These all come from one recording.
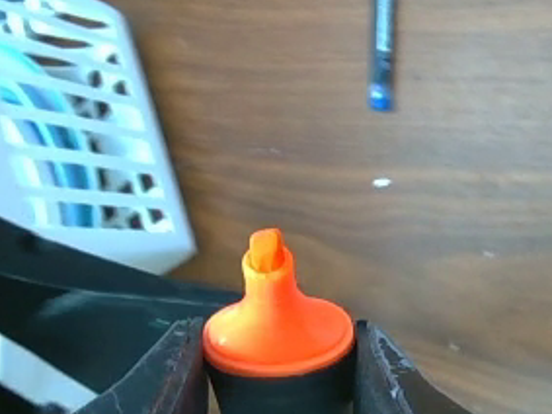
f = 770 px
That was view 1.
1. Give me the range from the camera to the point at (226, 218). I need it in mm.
454
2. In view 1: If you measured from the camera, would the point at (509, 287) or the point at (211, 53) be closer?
point at (509, 287)
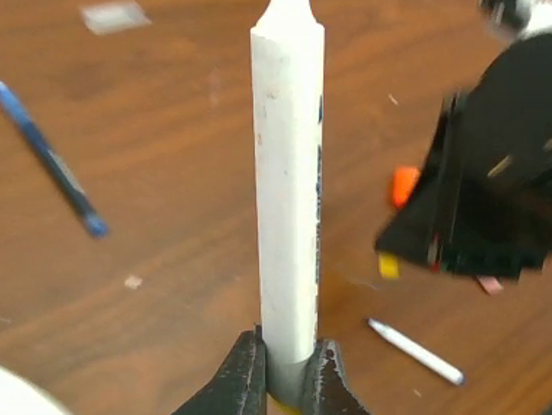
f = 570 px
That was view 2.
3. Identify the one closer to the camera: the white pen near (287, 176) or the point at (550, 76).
white pen near (287, 176)
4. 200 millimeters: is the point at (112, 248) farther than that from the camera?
Yes.
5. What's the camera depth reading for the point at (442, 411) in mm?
389
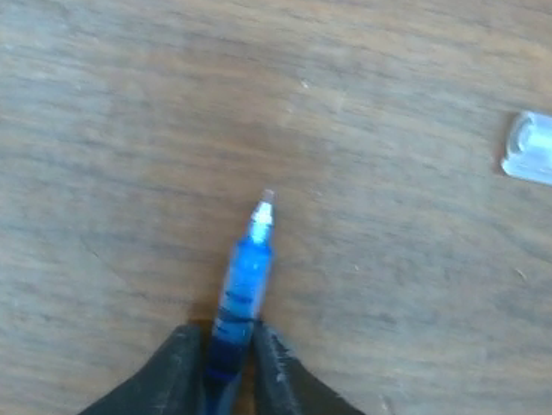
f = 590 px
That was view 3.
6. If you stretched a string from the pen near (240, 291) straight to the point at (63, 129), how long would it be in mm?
58
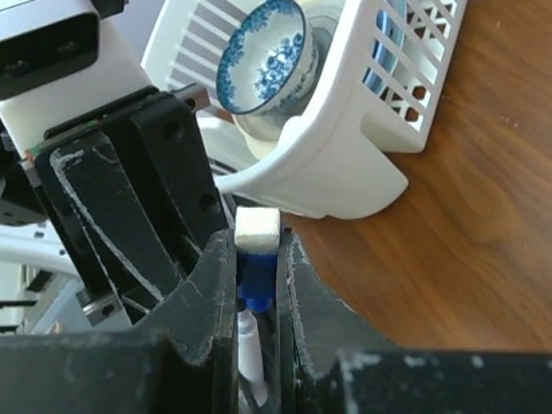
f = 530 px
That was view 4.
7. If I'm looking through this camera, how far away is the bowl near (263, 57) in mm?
535
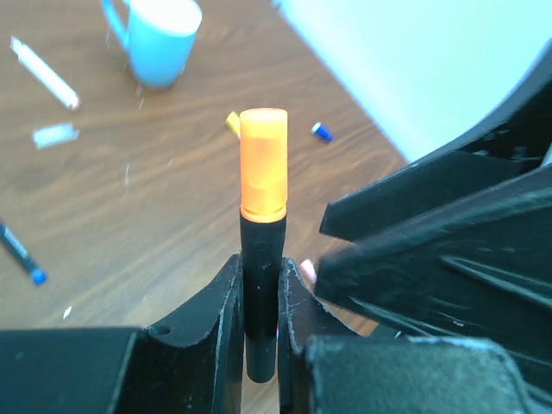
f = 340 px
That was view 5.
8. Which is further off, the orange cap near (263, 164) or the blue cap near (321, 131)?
blue cap
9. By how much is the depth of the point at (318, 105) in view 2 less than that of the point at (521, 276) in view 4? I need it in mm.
273
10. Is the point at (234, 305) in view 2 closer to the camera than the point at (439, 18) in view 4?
Yes.
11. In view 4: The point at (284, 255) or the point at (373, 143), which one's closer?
point at (284, 255)
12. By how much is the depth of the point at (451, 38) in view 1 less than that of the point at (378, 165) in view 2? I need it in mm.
98
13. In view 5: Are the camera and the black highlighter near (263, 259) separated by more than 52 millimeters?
Yes.
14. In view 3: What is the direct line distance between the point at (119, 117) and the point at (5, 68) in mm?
29
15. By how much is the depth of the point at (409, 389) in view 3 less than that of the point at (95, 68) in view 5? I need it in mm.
291
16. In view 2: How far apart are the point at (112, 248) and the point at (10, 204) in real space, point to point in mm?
63
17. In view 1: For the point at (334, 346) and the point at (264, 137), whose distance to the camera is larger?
point at (264, 137)
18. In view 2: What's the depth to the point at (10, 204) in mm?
351
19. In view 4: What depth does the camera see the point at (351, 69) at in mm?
351
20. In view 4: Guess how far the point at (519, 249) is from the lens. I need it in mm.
381
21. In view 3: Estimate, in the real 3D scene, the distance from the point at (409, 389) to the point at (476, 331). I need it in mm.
23
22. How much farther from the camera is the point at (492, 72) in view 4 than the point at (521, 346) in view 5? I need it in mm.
360
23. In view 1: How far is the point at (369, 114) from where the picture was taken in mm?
391
